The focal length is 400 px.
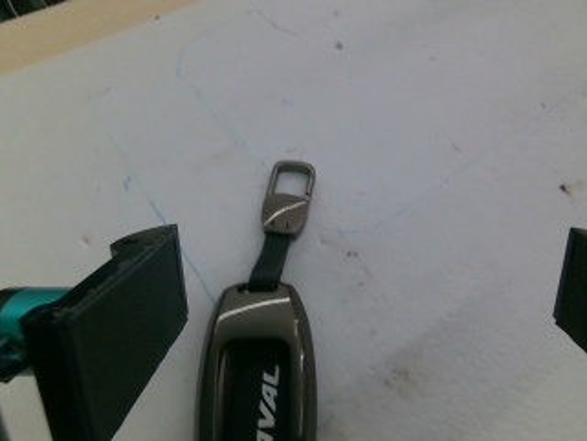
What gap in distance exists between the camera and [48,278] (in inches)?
6.98

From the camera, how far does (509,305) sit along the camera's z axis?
0.517 feet

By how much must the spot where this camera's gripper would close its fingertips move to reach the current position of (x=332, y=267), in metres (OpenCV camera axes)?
(-0.003, 0.014, 0.060)

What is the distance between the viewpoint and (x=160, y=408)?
147mm

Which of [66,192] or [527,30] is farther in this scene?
[527,30]

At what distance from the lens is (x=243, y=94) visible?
0.232 meters

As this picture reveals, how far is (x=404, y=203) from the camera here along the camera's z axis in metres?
0.187

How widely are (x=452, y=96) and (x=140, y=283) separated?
208 millimetres

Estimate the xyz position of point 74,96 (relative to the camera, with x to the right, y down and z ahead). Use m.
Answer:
(-0.124, -0.071, 0.237)

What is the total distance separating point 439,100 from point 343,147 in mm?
68

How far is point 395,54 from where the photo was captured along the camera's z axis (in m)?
0.246

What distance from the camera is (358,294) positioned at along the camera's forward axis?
0.164 m

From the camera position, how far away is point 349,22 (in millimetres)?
264

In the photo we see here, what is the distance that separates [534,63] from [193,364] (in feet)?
0.849

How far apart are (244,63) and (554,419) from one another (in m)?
0.236

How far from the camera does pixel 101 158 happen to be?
0.211 m

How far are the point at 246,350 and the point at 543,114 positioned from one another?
0.669 feet

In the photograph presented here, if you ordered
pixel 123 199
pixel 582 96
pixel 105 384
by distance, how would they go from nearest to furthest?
pixel 105 384
pixel 123 199
pixel 582 96

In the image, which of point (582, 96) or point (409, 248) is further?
point (582, 96)

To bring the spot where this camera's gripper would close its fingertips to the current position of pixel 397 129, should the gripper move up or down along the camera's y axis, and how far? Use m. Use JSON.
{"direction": "up", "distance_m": 0.056}

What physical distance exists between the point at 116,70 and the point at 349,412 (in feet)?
0.749

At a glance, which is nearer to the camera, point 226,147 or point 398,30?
point 226,147

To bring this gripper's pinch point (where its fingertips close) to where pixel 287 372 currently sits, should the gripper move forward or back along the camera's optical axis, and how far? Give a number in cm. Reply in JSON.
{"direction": "forward", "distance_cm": 2.9}

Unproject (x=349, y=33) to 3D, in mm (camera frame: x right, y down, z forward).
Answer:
(37, -123, 258)

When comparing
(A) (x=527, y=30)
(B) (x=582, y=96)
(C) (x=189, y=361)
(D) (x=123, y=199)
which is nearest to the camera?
(C) (x=189, y=361)

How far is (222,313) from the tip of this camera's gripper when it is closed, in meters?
0.065

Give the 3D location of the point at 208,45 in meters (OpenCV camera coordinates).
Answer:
(-0.053, -0.111, 0.256)
